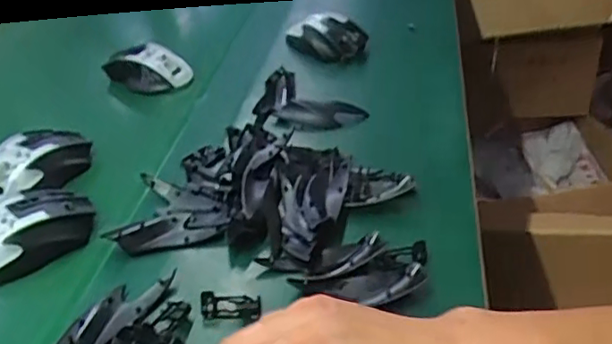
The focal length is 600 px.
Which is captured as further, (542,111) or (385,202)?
(542,111)

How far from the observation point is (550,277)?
1083 mm

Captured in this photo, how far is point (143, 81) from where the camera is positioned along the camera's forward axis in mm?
694

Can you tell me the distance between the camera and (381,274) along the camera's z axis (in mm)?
465

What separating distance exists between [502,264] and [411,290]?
63.5cm

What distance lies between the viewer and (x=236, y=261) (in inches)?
18.89

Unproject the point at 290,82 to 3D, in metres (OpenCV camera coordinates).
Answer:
(-0.018, -0.101, 0.684)

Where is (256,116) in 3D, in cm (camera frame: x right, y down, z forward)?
(-5.0, -5.7, 61.2)

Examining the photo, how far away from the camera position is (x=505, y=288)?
105.7 cm

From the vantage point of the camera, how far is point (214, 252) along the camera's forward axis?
488 mm

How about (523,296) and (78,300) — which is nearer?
(78,300)

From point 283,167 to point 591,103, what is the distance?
4.033 ft

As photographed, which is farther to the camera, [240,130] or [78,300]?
[240,130]

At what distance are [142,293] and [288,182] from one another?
15.8 centimetres

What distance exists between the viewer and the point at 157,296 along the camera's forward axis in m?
0.443

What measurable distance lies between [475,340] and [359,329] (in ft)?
0.216

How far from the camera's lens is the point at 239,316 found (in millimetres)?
433

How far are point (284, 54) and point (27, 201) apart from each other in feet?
1.266

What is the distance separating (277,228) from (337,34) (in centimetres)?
32.0

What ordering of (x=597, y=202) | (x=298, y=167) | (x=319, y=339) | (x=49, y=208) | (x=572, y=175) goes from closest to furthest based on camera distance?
(x=319, y=339) → (x=49, y=208) → (x=298, y=167) → (x=597, y=202) → (x=572, y=175)

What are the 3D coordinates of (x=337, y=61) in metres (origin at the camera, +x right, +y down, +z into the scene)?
(0.039, -0.134, 0.734)

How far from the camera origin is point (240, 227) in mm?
493

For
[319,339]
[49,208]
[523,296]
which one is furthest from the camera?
[523,296]
